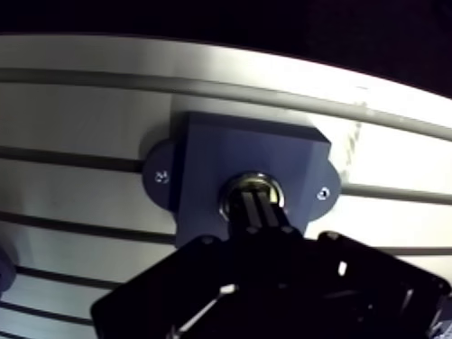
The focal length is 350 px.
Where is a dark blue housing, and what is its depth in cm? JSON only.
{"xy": [199, 167], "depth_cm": 17.6}
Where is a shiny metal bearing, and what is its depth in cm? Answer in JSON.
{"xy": [253, 183], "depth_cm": 17.5}
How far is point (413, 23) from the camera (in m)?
0.17
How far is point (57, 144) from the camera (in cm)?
19.5
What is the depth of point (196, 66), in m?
0.18
